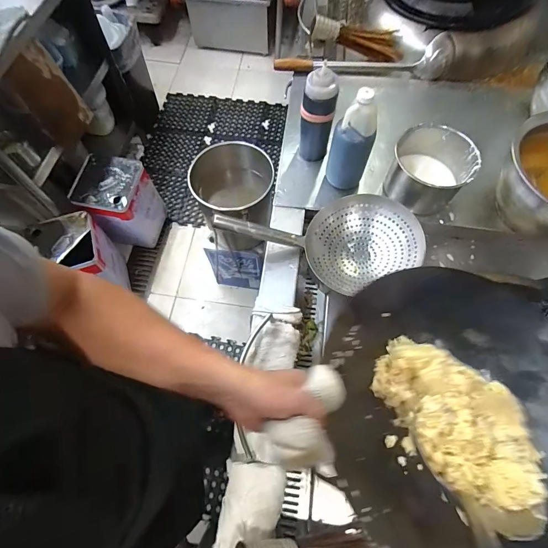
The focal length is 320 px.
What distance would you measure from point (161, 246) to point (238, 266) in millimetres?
543

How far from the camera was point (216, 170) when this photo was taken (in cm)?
113.0

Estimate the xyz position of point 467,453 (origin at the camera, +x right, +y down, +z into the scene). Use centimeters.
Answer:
(21.4, 20.0, 35.6)

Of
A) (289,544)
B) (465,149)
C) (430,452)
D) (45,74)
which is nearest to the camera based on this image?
(430,452)

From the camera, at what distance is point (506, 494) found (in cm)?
34.0

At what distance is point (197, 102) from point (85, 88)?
28.07 inches

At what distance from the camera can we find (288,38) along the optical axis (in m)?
2.219

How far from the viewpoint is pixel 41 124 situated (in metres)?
1.262

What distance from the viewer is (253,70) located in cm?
215.5

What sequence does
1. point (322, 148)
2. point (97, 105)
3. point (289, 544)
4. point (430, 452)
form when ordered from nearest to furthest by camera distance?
point (430, 452) < point (289, 544) < point (322, 148) < point (97, 105)

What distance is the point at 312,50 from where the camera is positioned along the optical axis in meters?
1.007

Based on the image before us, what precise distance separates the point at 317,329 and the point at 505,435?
0.378 metres

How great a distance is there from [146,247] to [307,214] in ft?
3.592

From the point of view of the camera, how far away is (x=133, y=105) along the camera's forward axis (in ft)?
5.426

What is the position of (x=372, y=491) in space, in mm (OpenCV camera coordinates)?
(154, 339, 499)

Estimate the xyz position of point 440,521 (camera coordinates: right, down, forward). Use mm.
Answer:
(237, 352, 456)

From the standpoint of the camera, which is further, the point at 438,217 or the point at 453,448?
the point at 438,217

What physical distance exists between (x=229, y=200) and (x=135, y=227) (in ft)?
1.858

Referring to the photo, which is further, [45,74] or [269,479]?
[45,74]

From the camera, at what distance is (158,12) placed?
2.109 meters

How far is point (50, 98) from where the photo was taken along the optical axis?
1.181 meters

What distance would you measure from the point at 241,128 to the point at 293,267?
152.5 centimetres

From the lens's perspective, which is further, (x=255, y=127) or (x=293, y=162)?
(x=255, y=127)
